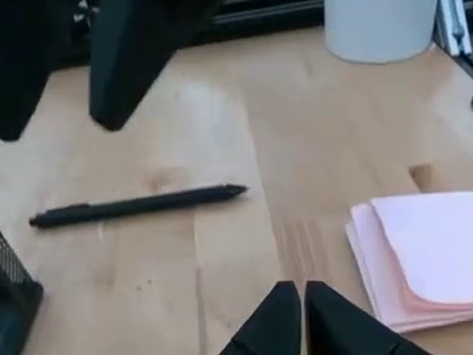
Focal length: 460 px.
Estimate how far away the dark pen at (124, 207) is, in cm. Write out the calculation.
True size ≈ 14.3 cm
Opposite edges: (30, 221), (246, 189)
Size in pixels = √((246 − 30)² + (221 − 189)²) = 218 px
Depth = focal length × true size / size in pixels = 460 × 14.3 / 218 = 30.2 cm
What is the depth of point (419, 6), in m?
0.38
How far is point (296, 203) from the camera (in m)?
0.29
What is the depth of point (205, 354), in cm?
21.9
